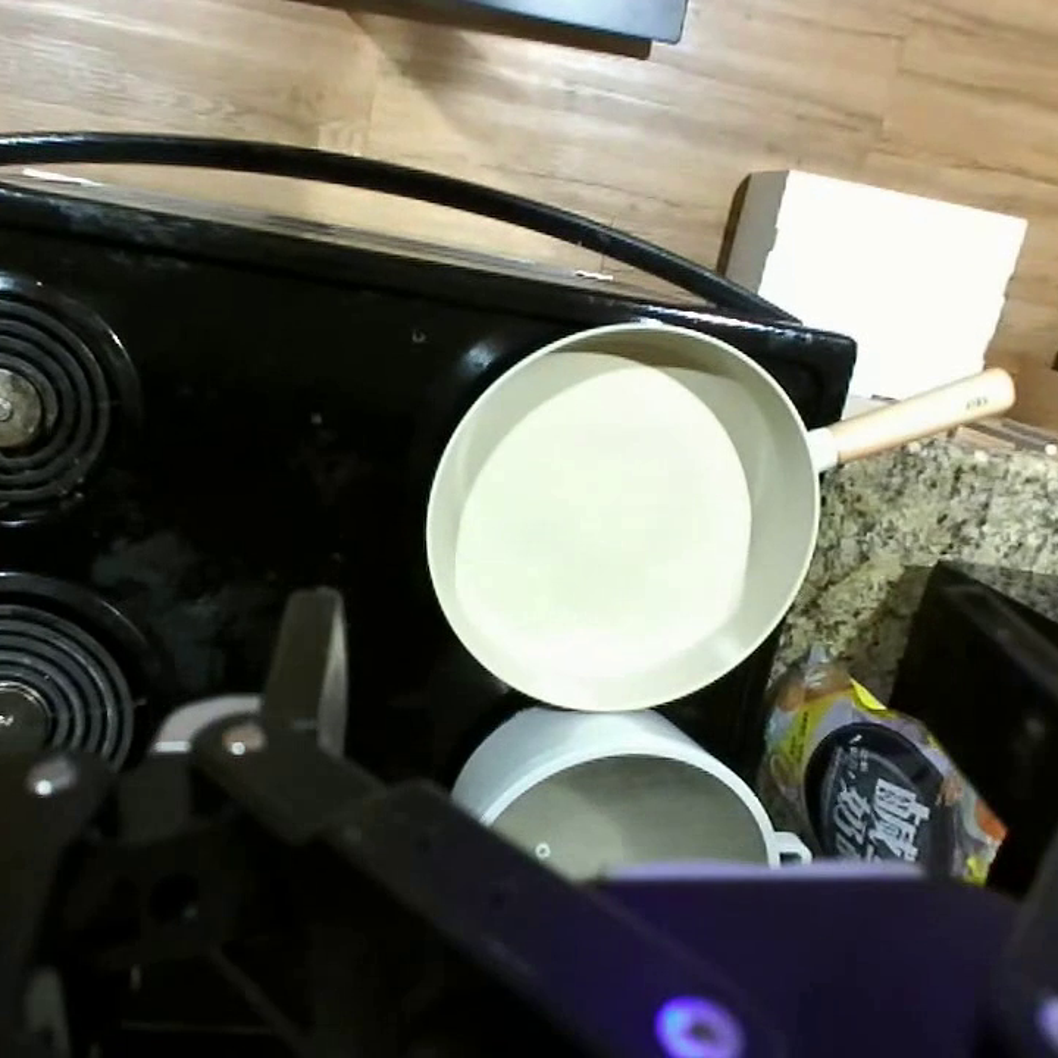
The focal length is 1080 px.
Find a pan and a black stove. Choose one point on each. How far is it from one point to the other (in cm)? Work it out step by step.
Pan: at (632, 460), depth ≈ 79.6 cm
Black stove: at (122, 398), depth ≈ 74.7 cm
Gap across the image ≈ 36.4 cm
Depth gap = 79.6 - 74.7 = 4.9 cm
Straight-line distance = √(gap across the image² + depth gap²) = √(36.4² + 4.9²) = 36.7 cm
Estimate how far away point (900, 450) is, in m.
0.91
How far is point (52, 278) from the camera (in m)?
0.72
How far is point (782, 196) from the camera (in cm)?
157.0
